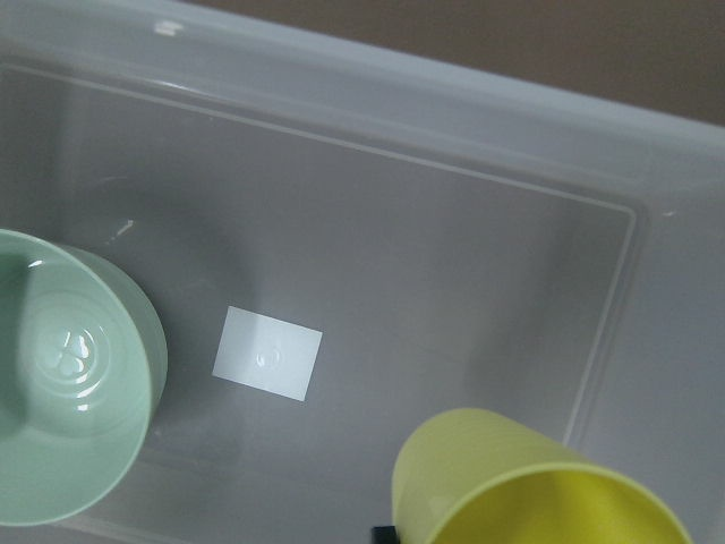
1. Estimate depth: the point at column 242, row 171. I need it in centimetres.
23.6 centimetres
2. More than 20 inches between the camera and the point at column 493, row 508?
No
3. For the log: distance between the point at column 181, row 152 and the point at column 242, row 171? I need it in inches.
1.1 inches
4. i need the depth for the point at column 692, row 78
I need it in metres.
0.224 metres
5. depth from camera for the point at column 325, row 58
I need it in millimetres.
136 millimetres
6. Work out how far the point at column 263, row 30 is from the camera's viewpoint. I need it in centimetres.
13.1 centimetres
